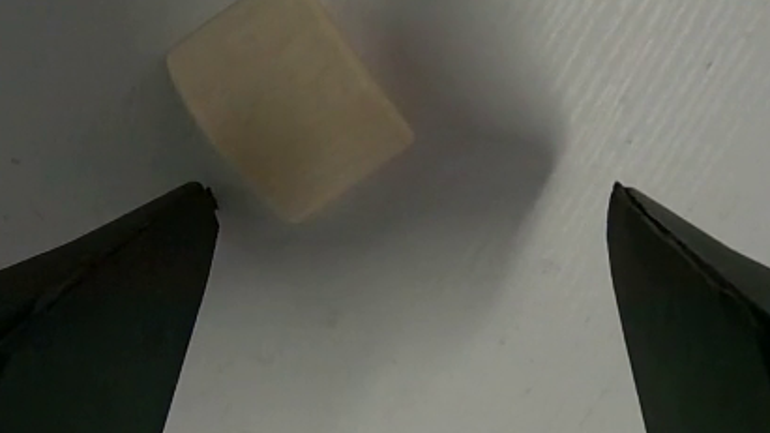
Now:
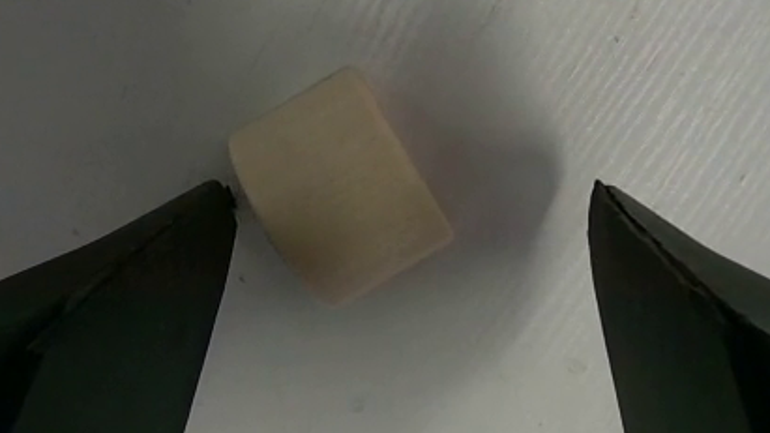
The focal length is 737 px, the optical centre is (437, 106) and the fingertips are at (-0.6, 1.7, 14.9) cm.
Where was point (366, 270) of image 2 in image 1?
[323, 180]
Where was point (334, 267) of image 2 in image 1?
[288, 178]
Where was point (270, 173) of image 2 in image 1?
[212, 83]
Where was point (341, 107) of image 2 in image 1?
[284, 11]
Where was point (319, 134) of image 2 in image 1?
[261, 38]
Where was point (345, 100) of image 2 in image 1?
[288, 3]
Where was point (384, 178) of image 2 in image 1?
[333, 82]
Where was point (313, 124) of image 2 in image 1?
[255, 29]
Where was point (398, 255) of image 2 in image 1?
[354, 162]
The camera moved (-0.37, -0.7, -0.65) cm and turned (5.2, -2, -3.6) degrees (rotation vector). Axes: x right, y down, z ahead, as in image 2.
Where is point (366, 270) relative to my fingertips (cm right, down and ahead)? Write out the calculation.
Match in image 1: (323, 180)
Lens distortion: small
Corrected for the turn = (323, 180) rotated by (-5.2, 2, 3.6) degrees = (341, 241)
Disparity in y = 241 - 270 = -29 px
Pixels from centre = 241 - 106 = 135 px
Depth = (focal length × move down - pixels from centre × move ahead) / disparity = (737 × (-0.7) - 135 × (-0.65)) / (-29) = (-515.9 - (-87.75)) / (-29) = -428.15 / (-29) = 14.8 cm
Right of the camera = (x - centre x) × depth / focal length = (366 - 437) × 14.8 / 737 = -1.4 cm
Down from the camera = (y - centre y) × depth / focal length = (270 - 106) × 14.8 / 737 = 3.3 cm
From the fingertips = (right, down, depth) - fingertips = (-1.4, 3.3, 14.8) - (-0.6, 1.7, 14.9) = (-0.8, 1.6, -0.1) cm
Would the fingertips close on that exact spot? yes
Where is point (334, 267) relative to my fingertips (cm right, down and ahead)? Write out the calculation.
Match in image 1: (288, 178)
Lens distortion: small
Corrected for the turn = (288, 178) rotated by (-5.2, 2, 3.6) degrees = (307, 237)
Disparity in y = 237 - 267 = -30 px
Pixels from centre = 237 - 106 = 131 px
Depth = (focal length × move down - pixels from centre × move ahead) / disparity = (737 × (-0.7) - 131 × (-0.65)) / (-30) = (-515.9 - (-85.15)) / (-30) = -430.75 / (-30) = 14.4 cm
Right of the camera = (x - centre x) × depth / focal length = (334 - 437) × 14.4 / 737 = -2.0 cm
Down from the camera = (y - centre y) × depth / focal length = (267 - 106) × 14.4 / 737 = 3.1 cm
From the fingertips = (right, down, depth) - fingertips = (-2.0, 3.1, 14.4) - (-0.6, 1.7, 14.9) = (-1.4, 1.4, -0.5) cm
Would the fingertips close on that exact spot? yes
